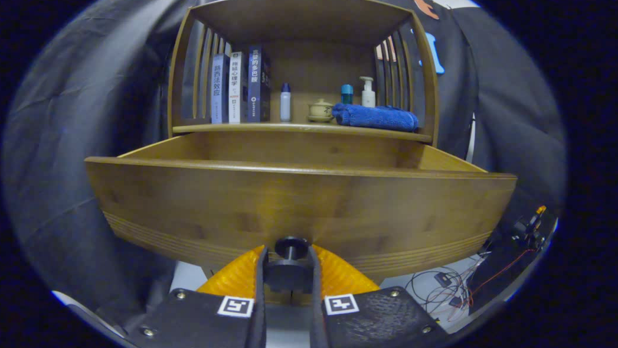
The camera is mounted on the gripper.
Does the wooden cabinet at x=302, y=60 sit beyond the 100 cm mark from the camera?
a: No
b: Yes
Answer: a
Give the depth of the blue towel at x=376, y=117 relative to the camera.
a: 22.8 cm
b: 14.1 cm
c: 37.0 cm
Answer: c
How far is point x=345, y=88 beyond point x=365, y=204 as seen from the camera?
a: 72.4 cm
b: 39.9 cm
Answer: b
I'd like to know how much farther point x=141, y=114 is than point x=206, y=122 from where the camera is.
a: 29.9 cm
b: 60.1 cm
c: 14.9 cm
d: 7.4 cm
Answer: d
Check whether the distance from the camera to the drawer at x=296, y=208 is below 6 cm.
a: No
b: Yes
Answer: a
